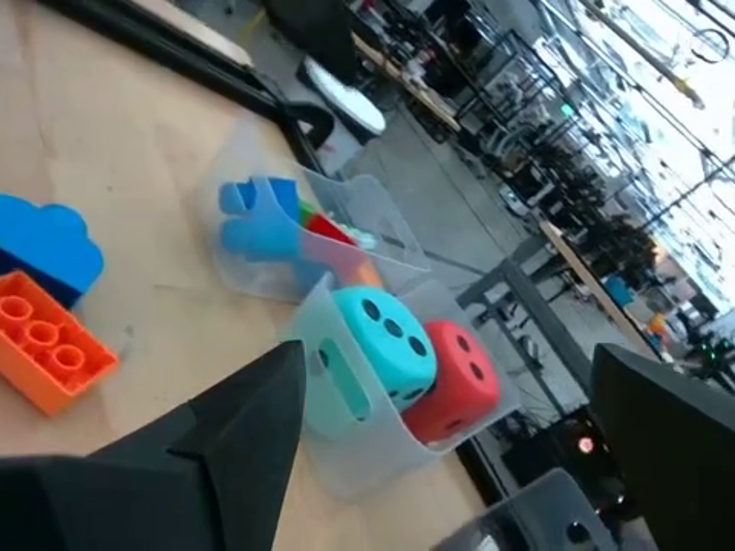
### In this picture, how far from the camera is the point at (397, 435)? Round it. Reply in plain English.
Roughly 28 cm.

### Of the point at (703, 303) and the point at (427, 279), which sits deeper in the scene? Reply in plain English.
The point at (703, 303) lies farther out.

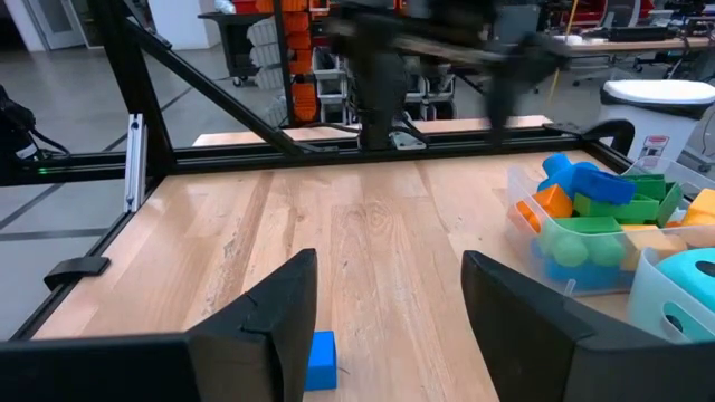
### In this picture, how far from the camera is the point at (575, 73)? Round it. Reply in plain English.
Roughly 400 cm.

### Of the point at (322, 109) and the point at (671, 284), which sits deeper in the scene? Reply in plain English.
The point at (322, 109) lies farther out.

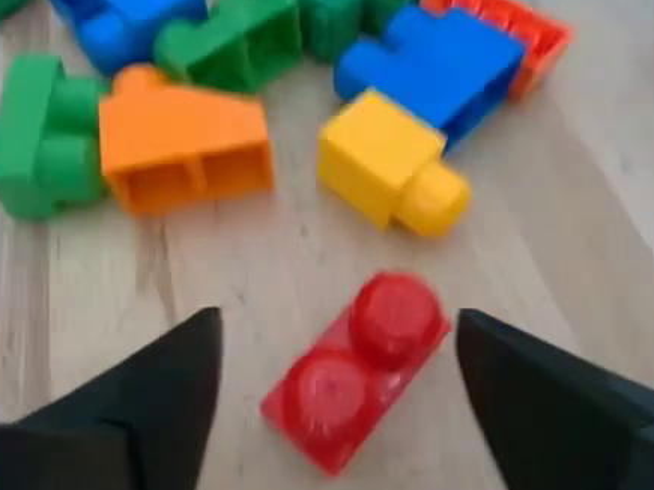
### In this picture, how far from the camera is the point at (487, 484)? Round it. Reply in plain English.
Roughly 15 cm.

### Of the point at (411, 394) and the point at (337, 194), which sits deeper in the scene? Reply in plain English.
The point at (337, 194) lies farther out.

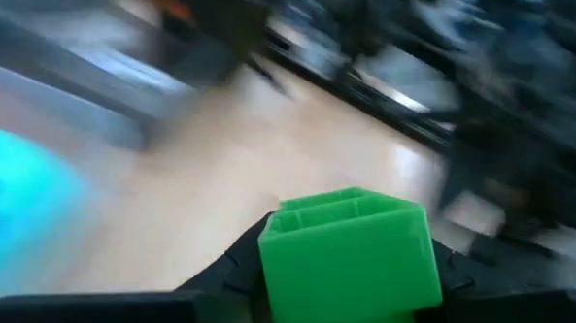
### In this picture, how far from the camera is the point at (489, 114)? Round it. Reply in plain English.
Roughly 17 cm.

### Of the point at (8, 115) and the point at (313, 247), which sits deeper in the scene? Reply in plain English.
The point at (8, 115) lies farther out.

